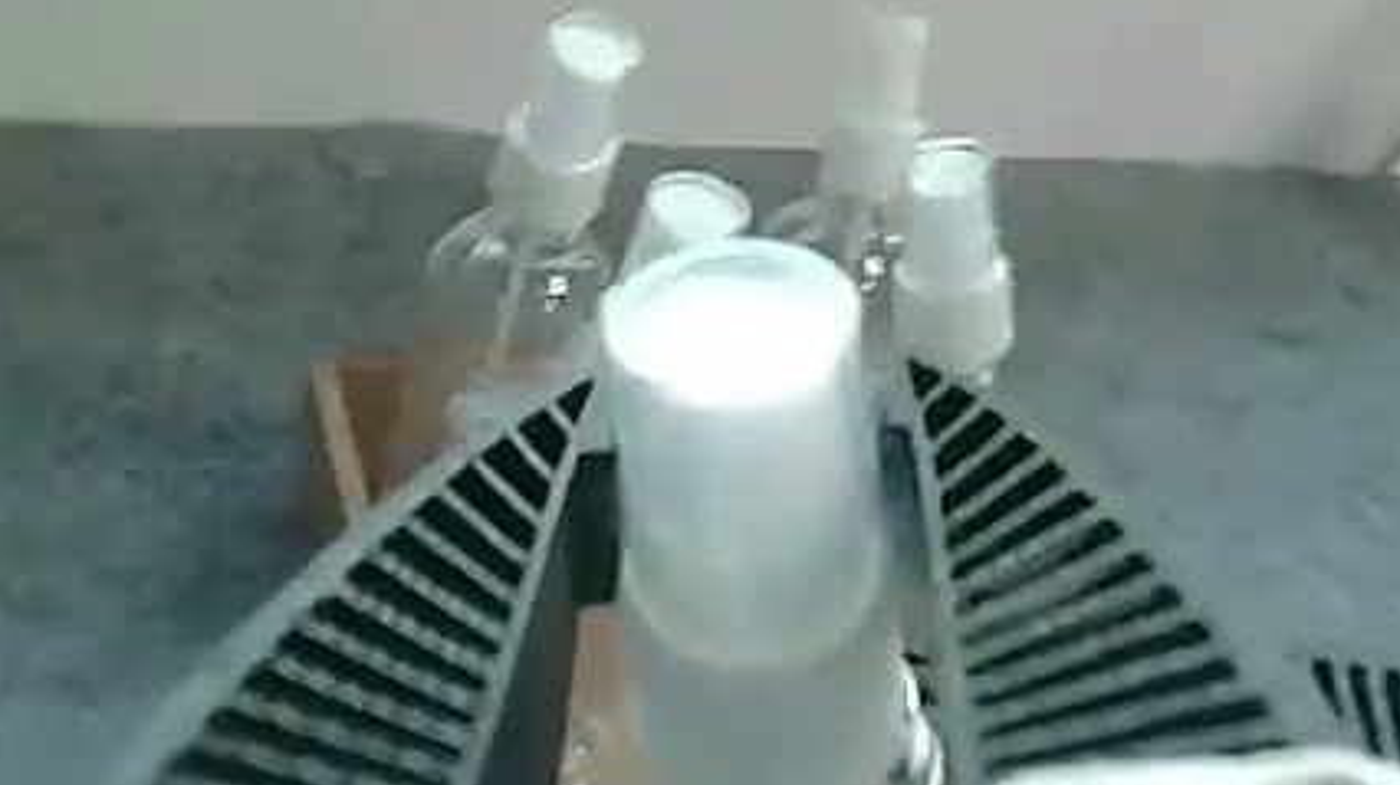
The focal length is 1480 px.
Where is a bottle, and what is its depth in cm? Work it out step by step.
Location: (514, 280)
Edge pixels: (452, 231), (605, 255)
Apparent size = sqrt((605 - 452)^2 + (255 - 231)^2) = 155 px
Actual size ≈ 3.2 cm
Distance = focal length * actual size / apparent size = 1480 * 3.2 / 155 = 30.6 cm
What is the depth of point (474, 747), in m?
0.09
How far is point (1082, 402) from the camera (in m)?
0.48
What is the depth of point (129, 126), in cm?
47.4
